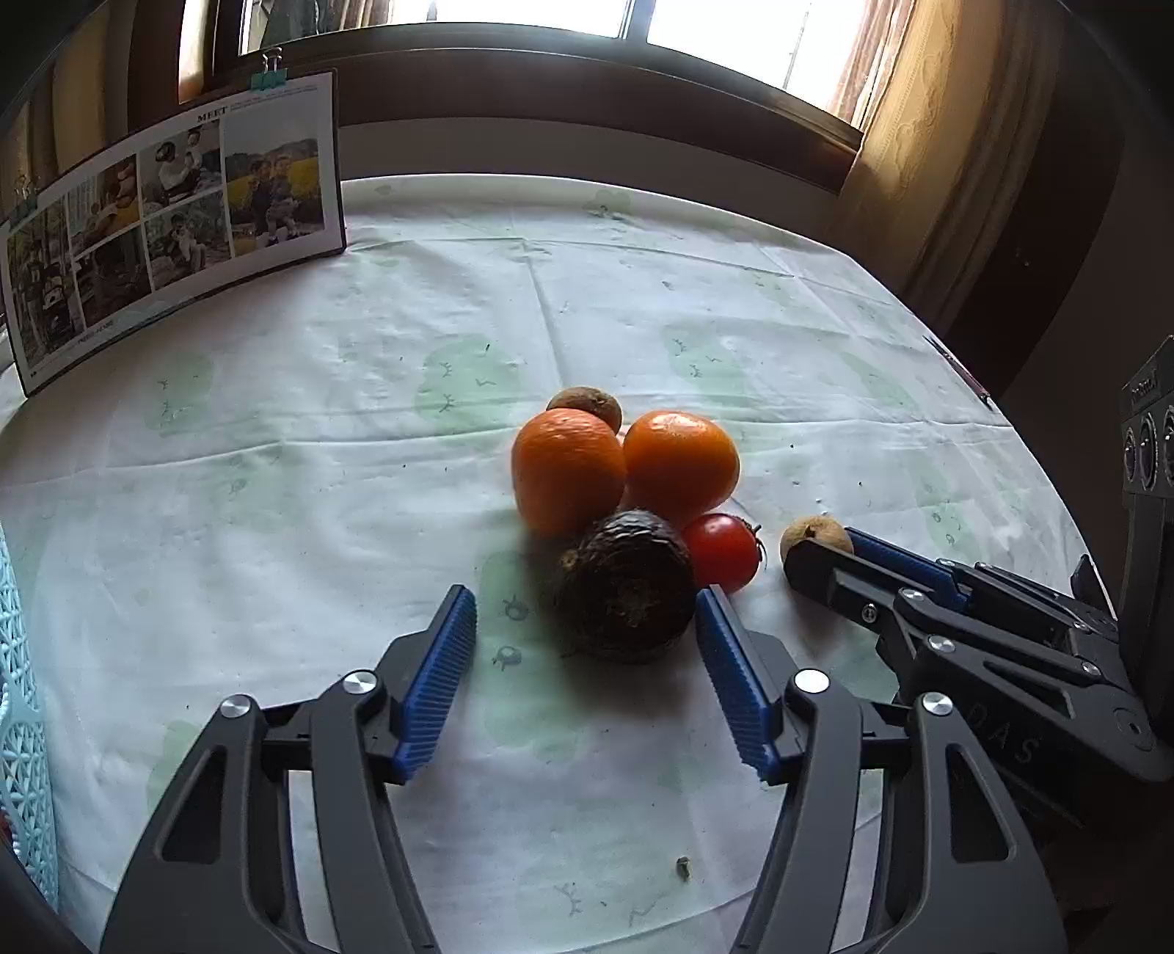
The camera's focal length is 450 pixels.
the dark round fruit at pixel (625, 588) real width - 0.04 m
